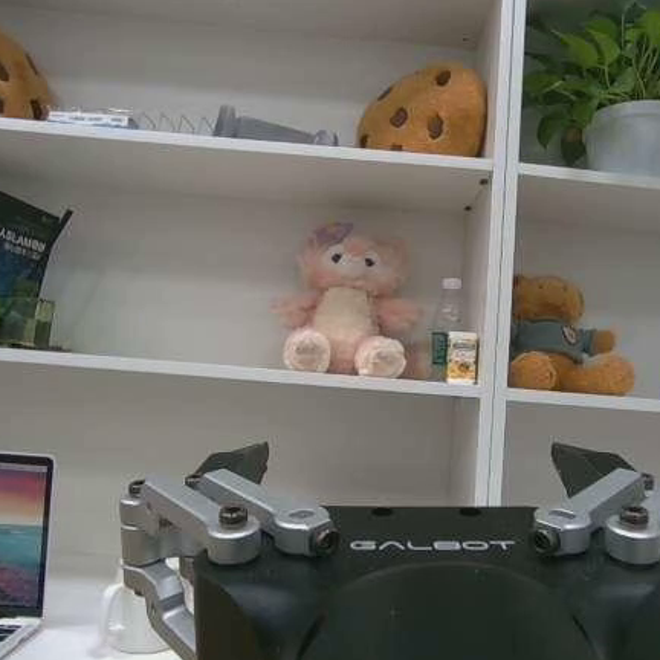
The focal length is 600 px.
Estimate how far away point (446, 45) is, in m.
1.171
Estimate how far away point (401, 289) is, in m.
1.126
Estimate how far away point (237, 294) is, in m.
1.109
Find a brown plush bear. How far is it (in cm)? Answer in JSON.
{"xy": [550, 350], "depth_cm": 99.5}
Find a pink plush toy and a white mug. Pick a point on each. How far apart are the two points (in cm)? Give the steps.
Pink plush toy: pixel (344, 321), depth ≈ 96.7 cm
White mug: pixel (126, 630), depth ≈ 68.7 cm
Offset in the image plane ≈ 42.9 cm
Depth offset = 96.7 − 68.7 = 28.0 cm
Straight-line distance = √(offset in the image plane² + depth offset²) = √(42.9² + 28.0²) = 51.2 cm
